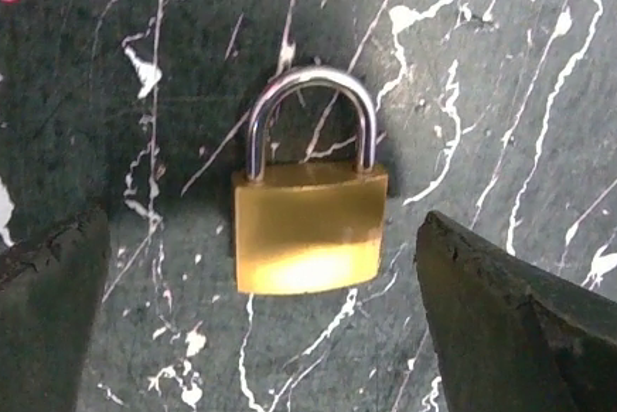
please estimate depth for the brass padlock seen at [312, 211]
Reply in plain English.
The distance from the camera to the brass padlock seen at [312, 211] is 14.3 cm.
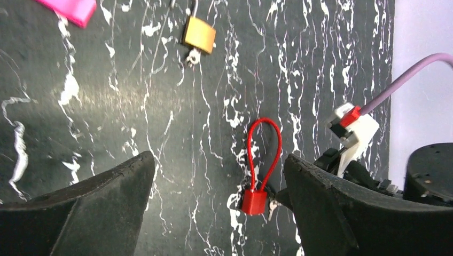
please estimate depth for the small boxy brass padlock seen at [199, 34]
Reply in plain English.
The distance from the camera to the small boxy brass padlock seen at [199, 34] is 26.6 cm.
